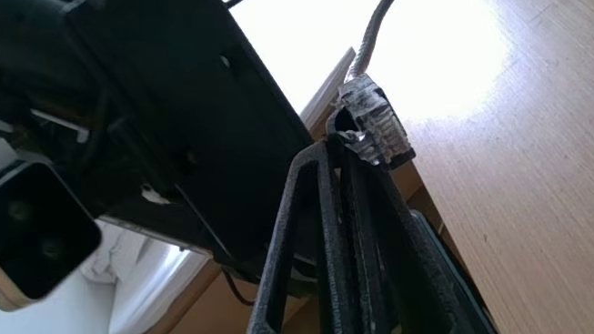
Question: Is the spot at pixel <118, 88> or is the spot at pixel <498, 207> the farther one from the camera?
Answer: spot at pixel <498, 207>

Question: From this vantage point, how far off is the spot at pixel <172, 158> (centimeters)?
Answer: 20.8

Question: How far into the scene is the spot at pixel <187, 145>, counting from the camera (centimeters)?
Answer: 20.9

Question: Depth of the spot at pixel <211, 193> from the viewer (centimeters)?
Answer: 21.2

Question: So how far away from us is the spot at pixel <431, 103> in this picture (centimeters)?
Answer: 58.6

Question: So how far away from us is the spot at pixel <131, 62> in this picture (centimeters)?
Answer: 20.0

